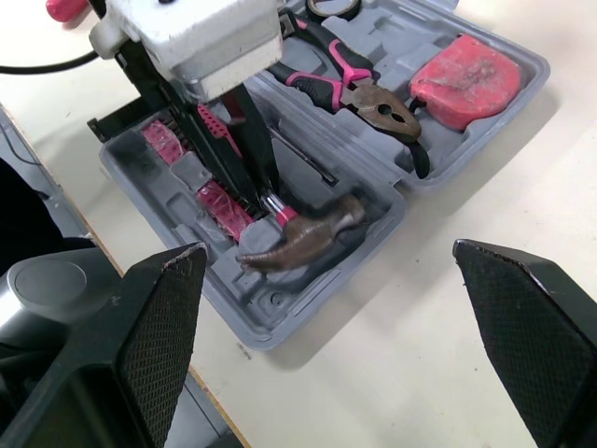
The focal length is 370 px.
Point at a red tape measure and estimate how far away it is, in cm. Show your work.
Pixel: (465, 78)
Edge pixels: (433, 117), (498, 52)
Size in pixels = sqrt((498 - 433)**2 + (117 - 52)**2) = 92 px
Physical size ~ 5.8 cm
Depth = focal length * physical size / size in pixels = 370 * 5.8 / 92 = 23.3 cm
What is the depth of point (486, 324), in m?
0.087
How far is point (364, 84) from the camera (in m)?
0.245
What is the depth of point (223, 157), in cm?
19.7
